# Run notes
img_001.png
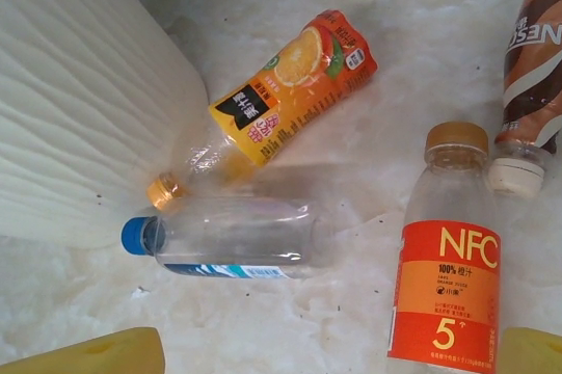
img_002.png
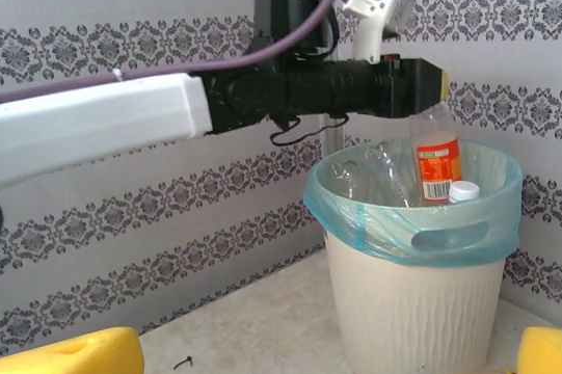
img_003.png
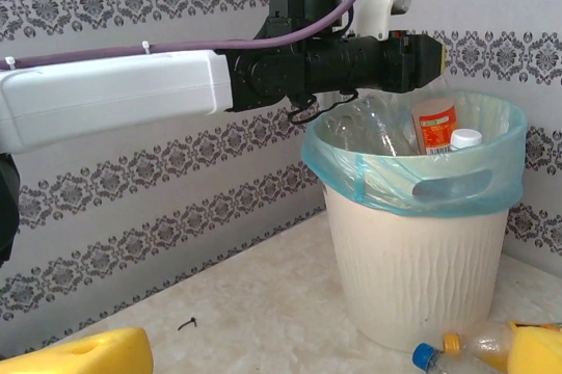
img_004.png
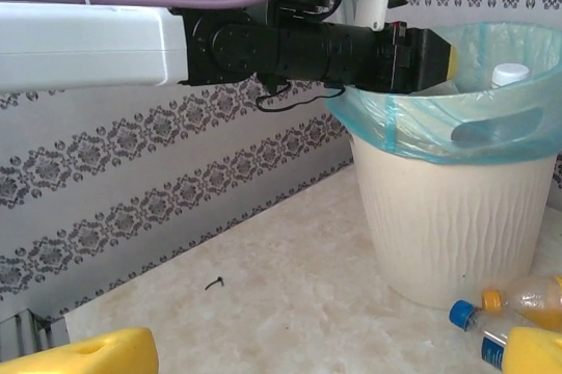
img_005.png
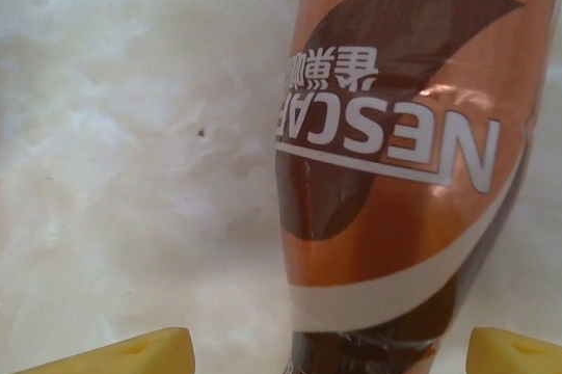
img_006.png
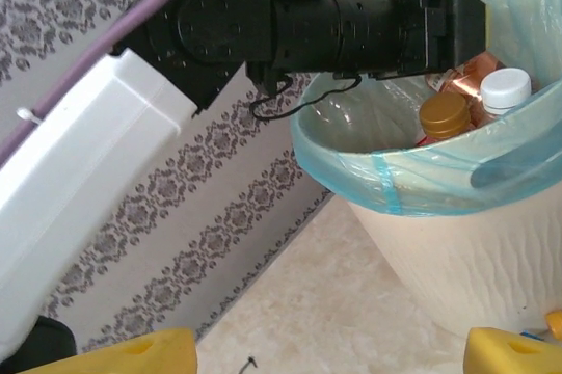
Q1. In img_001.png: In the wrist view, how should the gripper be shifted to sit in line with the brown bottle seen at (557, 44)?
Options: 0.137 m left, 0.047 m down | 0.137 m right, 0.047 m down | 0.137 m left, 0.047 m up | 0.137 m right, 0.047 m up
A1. 0.137 m right, 0.047 m up

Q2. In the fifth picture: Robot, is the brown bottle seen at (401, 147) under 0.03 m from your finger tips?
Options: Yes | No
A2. No

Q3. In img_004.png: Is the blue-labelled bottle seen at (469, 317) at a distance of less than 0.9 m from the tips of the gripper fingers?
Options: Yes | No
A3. Yes

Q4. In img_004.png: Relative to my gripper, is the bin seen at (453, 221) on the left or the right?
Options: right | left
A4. right

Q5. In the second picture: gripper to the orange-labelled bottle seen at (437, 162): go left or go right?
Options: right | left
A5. right

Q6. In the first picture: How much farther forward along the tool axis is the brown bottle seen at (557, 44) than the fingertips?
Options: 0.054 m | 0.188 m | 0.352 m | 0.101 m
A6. 0.188 m

